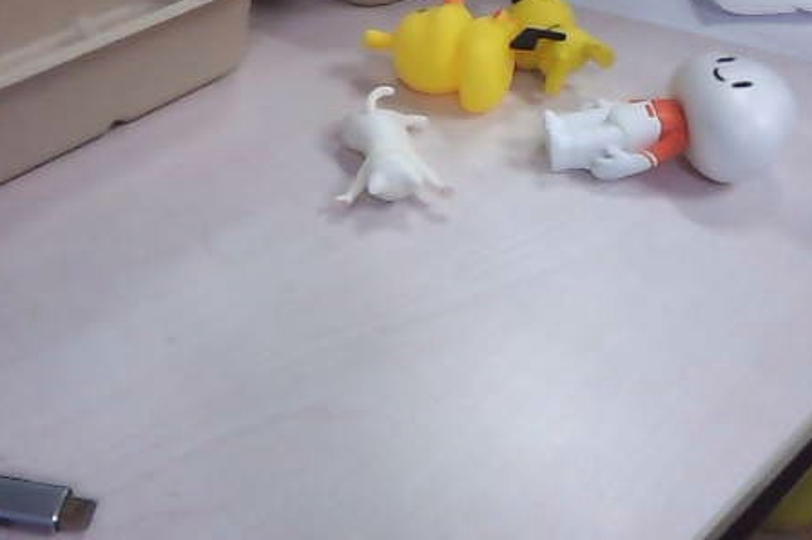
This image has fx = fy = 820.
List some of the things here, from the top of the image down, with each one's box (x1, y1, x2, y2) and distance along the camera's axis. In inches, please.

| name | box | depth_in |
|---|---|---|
| white round-head figurine | [672, 53, 798, 183] | 11.0 |
| white cat figurine | [337, 85, 448, 205] | 11.9 |

